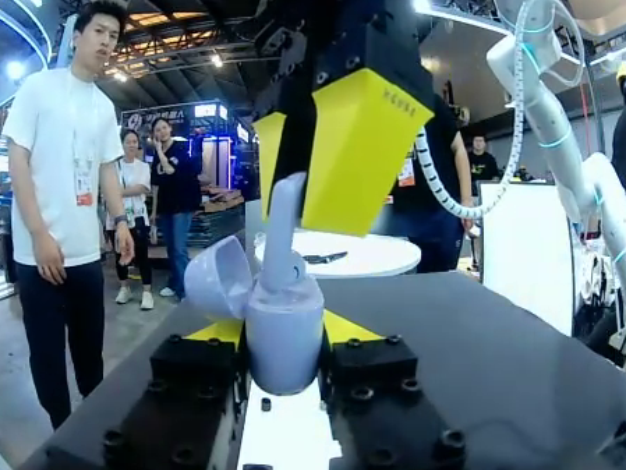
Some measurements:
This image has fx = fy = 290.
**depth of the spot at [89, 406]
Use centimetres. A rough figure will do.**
~21 centimetres

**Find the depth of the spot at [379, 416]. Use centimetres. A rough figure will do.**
~6 centimetres

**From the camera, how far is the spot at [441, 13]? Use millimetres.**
~2618 millimetres

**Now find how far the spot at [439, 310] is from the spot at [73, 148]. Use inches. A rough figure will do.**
~37 inches

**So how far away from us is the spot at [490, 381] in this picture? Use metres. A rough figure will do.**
~0.28 metres

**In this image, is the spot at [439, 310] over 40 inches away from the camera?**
no

